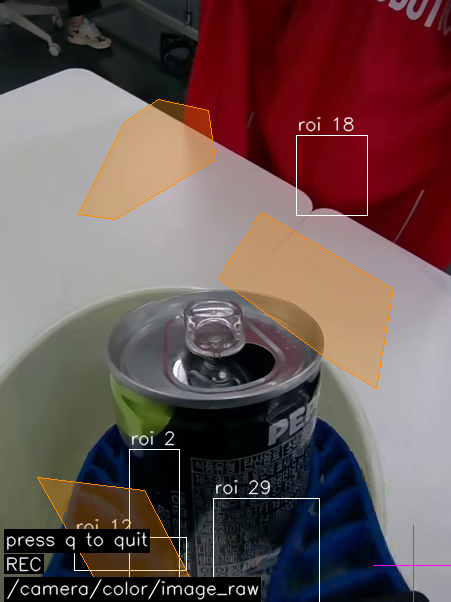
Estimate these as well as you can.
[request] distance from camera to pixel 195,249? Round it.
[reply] approximately 0.54 meters
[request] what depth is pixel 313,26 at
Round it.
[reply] approximately 0.50 meters
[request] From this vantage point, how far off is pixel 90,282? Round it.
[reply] approximately 0.49 meters
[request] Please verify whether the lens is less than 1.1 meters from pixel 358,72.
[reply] yes
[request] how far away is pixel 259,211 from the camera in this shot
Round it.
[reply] approximately 0.60 meters
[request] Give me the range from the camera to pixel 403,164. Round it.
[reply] approximately 0.56 meters
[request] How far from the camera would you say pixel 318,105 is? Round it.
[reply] approximately 0.55 meters
